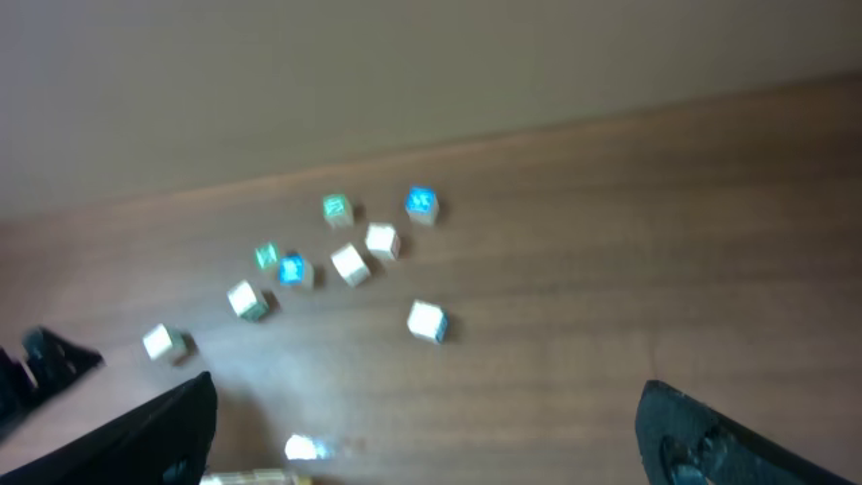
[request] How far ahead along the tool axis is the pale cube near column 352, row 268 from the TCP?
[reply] Approximately 38.7 cm.
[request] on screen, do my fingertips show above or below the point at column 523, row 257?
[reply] Below.
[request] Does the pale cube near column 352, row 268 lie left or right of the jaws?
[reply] Left.
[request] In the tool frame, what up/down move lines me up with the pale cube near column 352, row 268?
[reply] Down 17.4 cm.
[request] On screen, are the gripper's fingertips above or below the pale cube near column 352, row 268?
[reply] Below.
